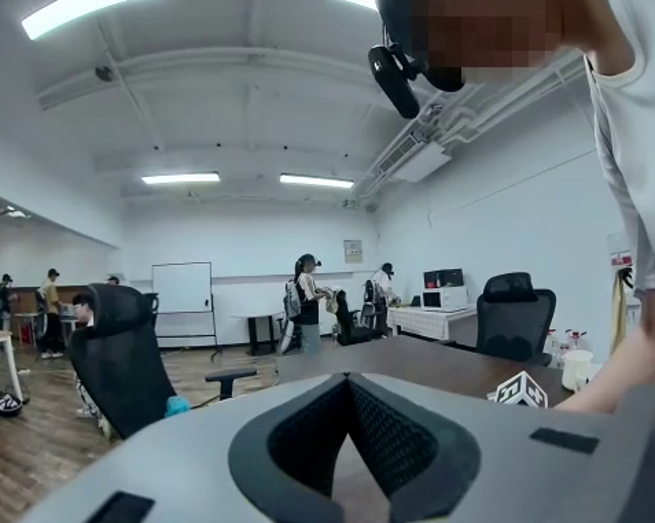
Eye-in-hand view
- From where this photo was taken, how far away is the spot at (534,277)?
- 172.7 centimeters
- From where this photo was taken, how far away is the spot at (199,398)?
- 186.9 centimeters
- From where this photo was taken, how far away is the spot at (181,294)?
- 347.0 centimeters
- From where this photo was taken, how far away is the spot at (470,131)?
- 199.3 centimeters
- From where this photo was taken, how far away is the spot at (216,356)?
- 342.9 centimeters
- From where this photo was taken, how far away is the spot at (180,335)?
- 360.3 centimeters
